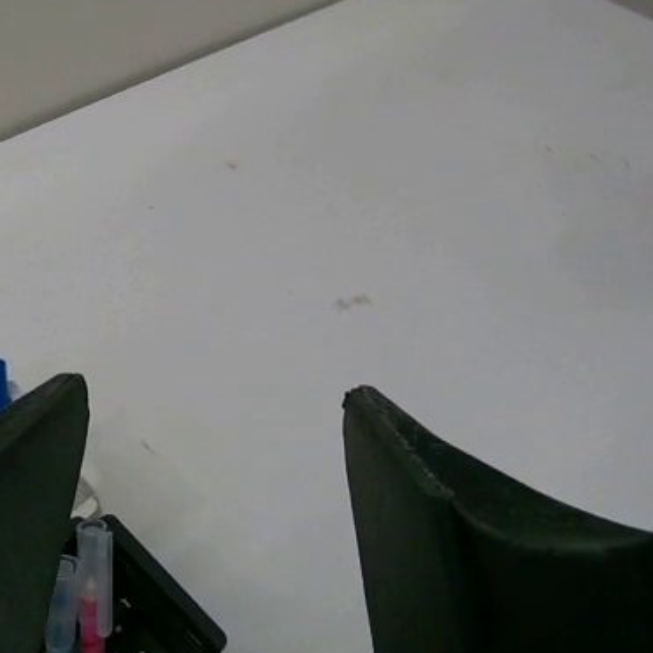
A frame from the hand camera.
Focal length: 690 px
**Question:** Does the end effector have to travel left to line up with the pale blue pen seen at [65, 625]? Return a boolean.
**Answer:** true

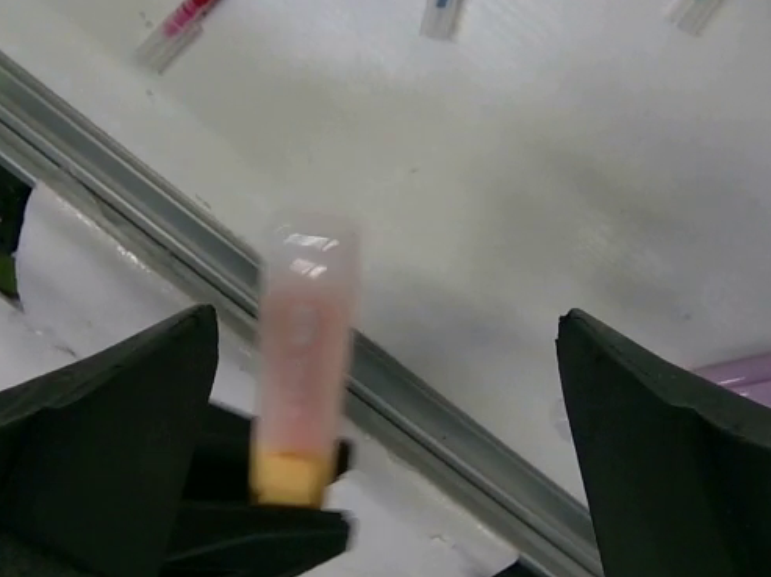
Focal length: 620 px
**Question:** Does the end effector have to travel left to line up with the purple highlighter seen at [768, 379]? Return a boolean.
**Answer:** false

